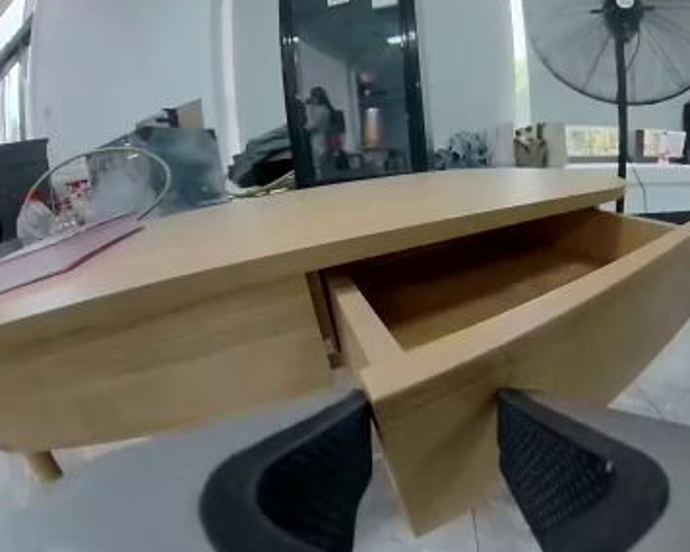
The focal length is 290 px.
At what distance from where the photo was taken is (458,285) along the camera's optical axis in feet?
0.89

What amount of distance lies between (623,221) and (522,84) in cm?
162.5

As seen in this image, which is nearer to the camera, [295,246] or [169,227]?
[295,246]

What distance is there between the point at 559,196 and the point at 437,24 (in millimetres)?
1758

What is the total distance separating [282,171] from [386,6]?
78.9 centimetres

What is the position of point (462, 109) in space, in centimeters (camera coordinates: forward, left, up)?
(143.2, -63.3, 97.4)

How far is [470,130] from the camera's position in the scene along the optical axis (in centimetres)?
146.8

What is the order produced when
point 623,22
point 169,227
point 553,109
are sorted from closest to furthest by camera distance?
1. point 169,227
2. point 623,22
3. point 553,109

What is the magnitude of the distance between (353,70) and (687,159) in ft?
7.54

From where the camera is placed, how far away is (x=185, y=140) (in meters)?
1.39

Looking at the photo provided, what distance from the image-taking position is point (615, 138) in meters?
1.19

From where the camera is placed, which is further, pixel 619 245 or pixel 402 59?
pixel 402 59

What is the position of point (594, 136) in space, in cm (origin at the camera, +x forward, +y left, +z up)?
(124.4, -149.2, 87.3)

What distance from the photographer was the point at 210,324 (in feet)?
0.62

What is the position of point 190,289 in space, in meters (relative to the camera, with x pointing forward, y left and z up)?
(0.172, 0.090, -0.009)

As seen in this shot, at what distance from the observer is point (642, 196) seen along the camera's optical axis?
1.08 m

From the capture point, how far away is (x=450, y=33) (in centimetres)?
127.3

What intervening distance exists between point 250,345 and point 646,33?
145.0 cm

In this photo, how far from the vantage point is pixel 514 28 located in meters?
1.14

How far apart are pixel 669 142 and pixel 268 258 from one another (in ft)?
8.04

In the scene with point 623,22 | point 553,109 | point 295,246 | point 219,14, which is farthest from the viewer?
point 219,14

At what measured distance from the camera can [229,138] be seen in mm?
1710

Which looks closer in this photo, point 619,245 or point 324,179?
point 619,245
